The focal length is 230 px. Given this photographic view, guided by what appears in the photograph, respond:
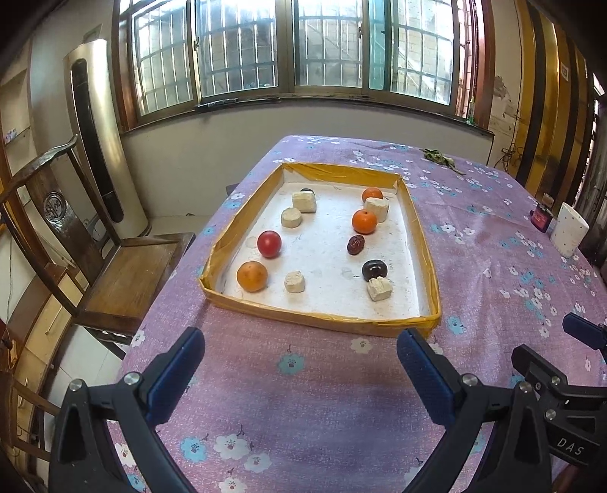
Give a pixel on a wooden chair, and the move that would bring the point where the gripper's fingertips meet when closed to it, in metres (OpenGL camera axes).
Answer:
(113,273), offset (-0.668, -0.010, -0.510)

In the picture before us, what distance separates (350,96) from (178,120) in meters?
1.15

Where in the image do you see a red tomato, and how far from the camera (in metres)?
(269,244), 0.270 metres

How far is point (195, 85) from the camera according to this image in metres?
1.13

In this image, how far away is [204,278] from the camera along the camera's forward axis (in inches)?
8.12

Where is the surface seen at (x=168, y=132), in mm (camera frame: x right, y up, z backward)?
(-942, 919, -1291)

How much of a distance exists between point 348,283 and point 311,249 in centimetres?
7.0

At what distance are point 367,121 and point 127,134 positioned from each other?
1793 mm

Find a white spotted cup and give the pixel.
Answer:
[569,230]

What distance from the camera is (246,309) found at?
0.675 ft

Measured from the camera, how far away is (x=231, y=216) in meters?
0.35

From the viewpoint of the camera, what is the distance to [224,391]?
16.5 centimetres

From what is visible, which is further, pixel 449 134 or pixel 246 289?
pixel 449 134

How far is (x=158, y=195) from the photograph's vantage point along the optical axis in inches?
65.28

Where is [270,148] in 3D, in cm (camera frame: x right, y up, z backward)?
(-18.4, 71.8, -135.2)

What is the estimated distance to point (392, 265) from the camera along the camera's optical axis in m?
0.27

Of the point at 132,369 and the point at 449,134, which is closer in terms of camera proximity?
the point at 132,369

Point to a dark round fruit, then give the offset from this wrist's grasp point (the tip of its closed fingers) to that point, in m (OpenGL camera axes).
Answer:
[373,269], offset (0.080, 0.025, -0.111)

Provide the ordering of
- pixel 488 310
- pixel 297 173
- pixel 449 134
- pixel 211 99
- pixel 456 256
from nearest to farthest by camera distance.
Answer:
pixel 488 310 → pixel 456 256 → pixel 297 173 → pixel 449 134 → pixel 211 99

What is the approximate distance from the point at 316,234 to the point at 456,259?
205mm

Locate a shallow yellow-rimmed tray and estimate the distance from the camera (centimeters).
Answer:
(322, 321), 18.5 centimeters

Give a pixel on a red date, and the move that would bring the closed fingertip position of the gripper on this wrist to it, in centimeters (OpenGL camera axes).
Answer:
[355,245], offset (6.9, 5.4, -15.0)

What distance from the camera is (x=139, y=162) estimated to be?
56.82 inches
